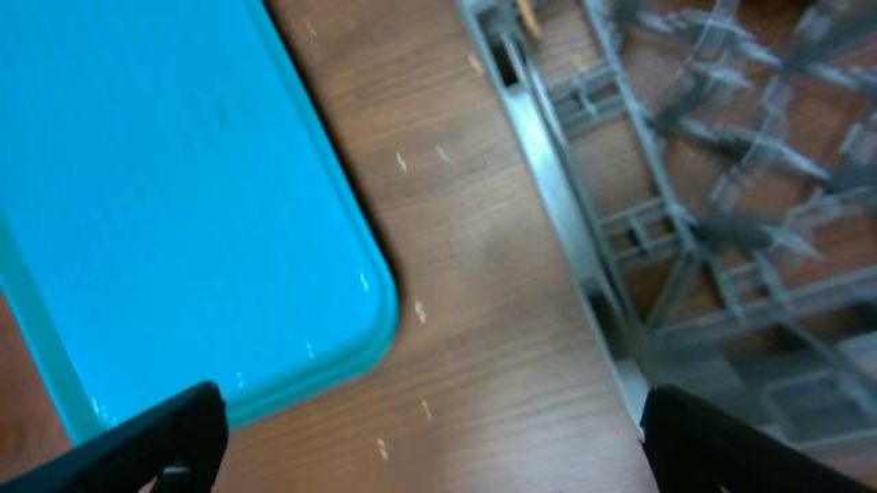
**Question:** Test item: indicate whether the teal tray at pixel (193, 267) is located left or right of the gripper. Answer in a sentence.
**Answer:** The lateral correction needed for the teal tray is to the left.

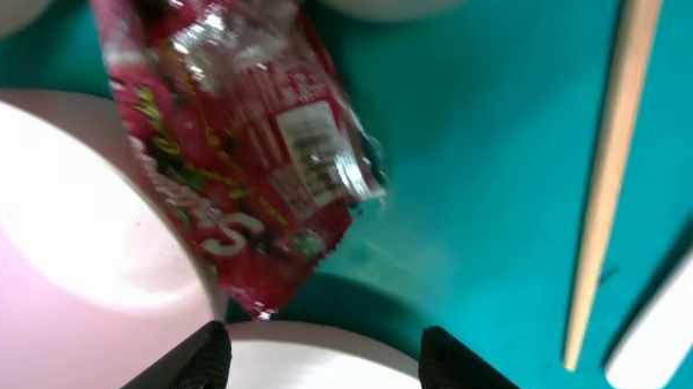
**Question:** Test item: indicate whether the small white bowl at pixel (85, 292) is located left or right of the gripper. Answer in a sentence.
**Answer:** The lateral correction needed for the small white bowl at pixel (85, 292) is to the left.

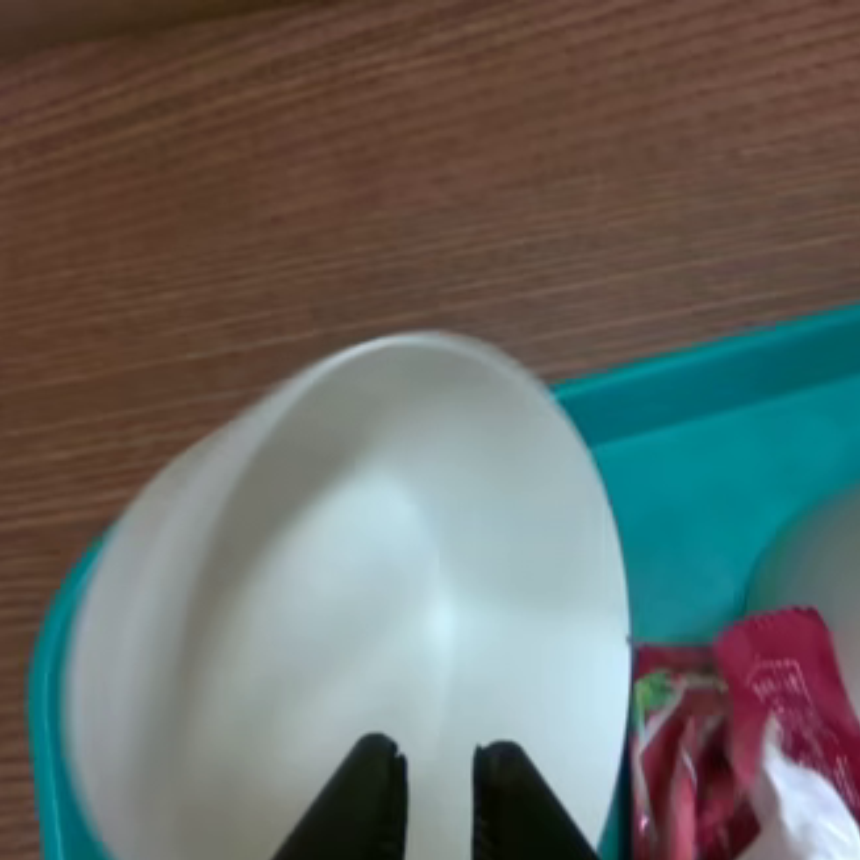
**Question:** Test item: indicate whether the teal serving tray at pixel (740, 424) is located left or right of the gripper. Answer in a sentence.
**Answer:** The lateral correction needed for the teal serving tray is to the right.

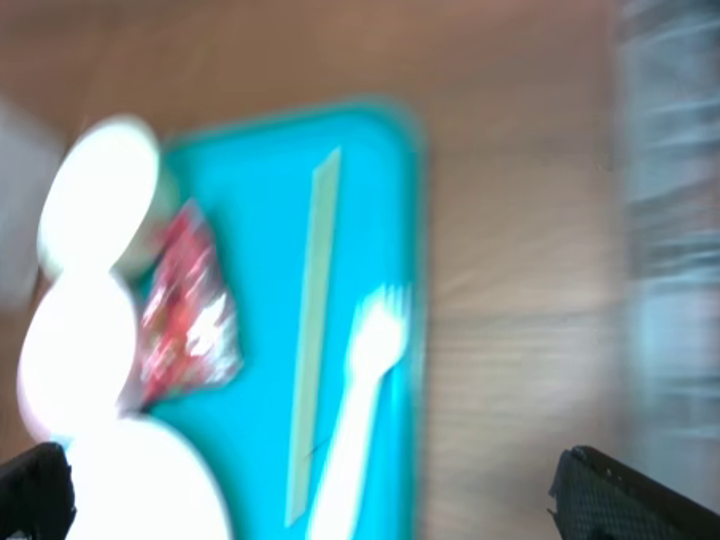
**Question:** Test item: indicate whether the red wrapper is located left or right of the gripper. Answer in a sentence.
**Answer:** The lateral correction needed for the red wrapper is to the left.

